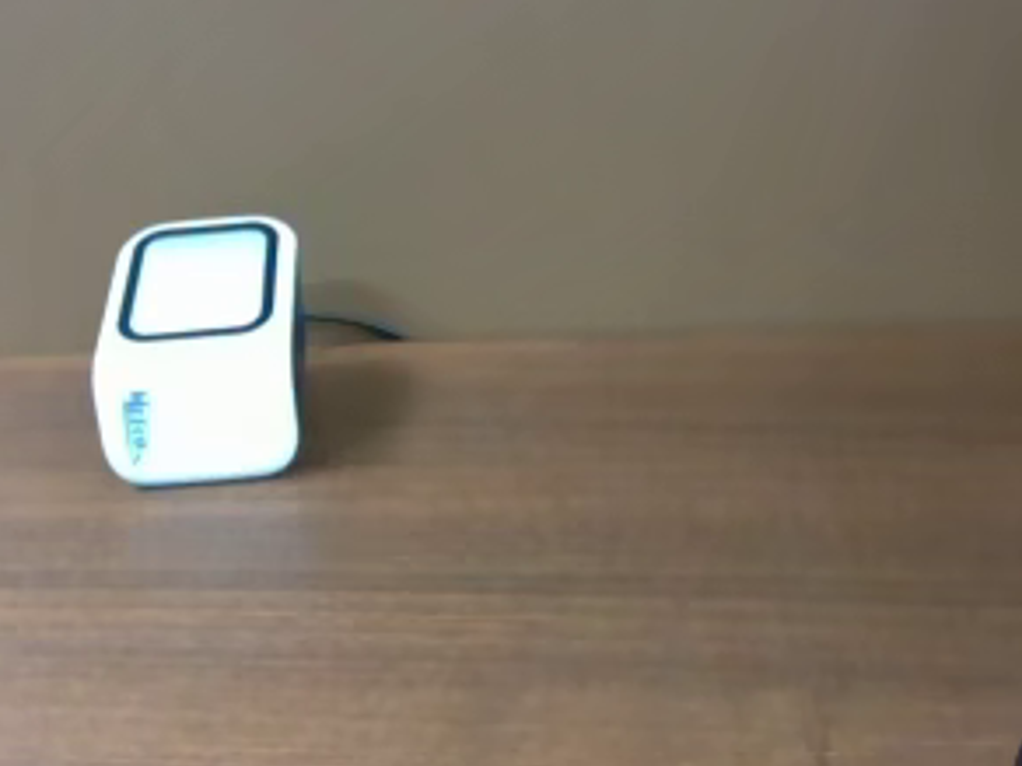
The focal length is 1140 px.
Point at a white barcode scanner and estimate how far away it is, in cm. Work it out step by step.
Position in the image: (197, 358)
Endpoints: (96, 351), (299, 351)
Size in the image = 299 - 96 = 203 px
True size: about 9.3 cm
Depth = focal length * true size / size in the image = 1140 * 9.3 / 203 = 52.2 cm
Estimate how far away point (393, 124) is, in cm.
59.3
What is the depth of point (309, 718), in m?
0.376
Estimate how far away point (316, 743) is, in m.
0.365
